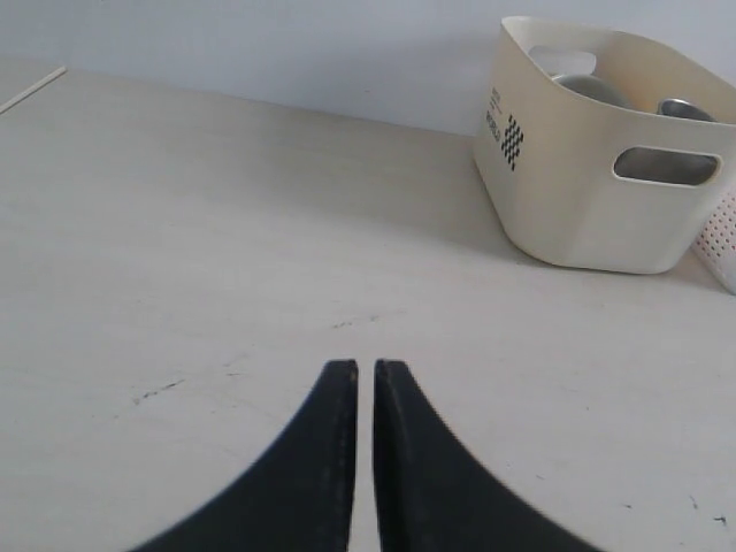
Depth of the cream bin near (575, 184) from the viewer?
Approx. 16.4 inches.
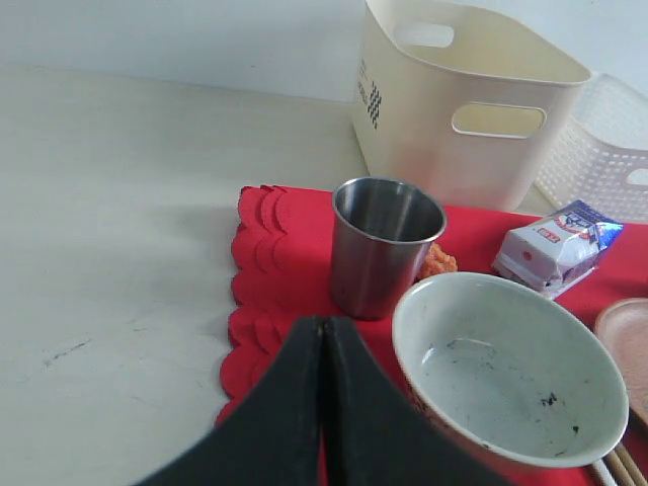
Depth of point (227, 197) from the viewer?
Approx. 17.9 inches.
